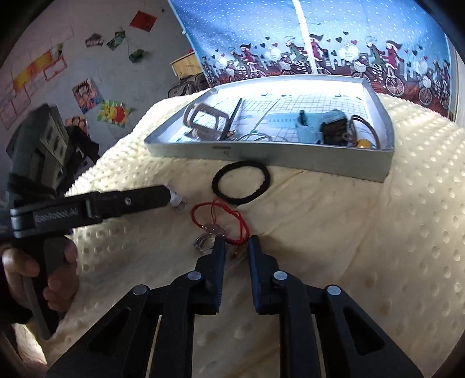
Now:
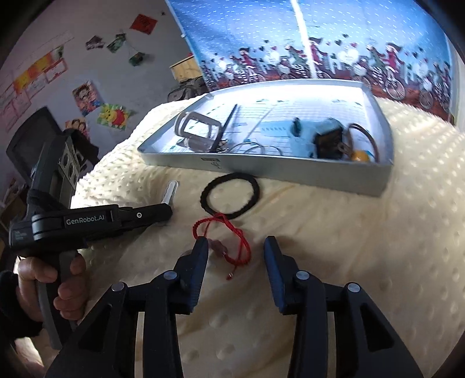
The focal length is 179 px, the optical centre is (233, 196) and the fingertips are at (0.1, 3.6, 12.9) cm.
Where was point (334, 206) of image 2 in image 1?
[342, 189]
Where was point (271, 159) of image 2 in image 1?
[281, 146]
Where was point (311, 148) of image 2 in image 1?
[319, 136]
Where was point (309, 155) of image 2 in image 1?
[316, 142]
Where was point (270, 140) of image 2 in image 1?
[276, 131]
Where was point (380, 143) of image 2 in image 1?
[381, 134]
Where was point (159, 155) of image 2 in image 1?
[167, 146]
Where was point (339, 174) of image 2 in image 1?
[346, 158]
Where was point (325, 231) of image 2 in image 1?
[335, 212]
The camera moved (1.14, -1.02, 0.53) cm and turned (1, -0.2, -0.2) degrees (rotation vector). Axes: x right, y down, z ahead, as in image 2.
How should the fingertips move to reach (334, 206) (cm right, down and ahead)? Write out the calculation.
In image 1: (342, 189)
Lens distortion: too large to triangulate
Depth ≈ 12.0 cm
Right of the camera ≈ 7.7 cm
Down from the camera ≈ 0.8 cm
Offset = (right, down, depth) - fingertips = (7.7, 0.8, 12.0) - (0.1, 3.6, 12.9) = (7.6, -2.8, -0.9) cm
Is that point where the fingertips would close? no
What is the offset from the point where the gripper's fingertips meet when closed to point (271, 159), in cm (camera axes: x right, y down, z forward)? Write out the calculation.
In image 1: (281, 146)
Lens distortion: too large to triangulate
Depth ≈ 14.1 cm
Right of the camera = (x - centre x) * depth / focal length = (271 - 233) * 14.1 / 179 = 3.0 cm
Down from the camera = (y - centre y) * depth / focal length = (159 - 196) * 14.1 / 179 = -2.9 cm
Offset = (right, down, depth) - fingertips = (3.0, -2.9, 14.1) - (0.1, 3.6, 12.9) = (2.9, -6.5, 1.2) cm
Is that point where the fingertips would close? no
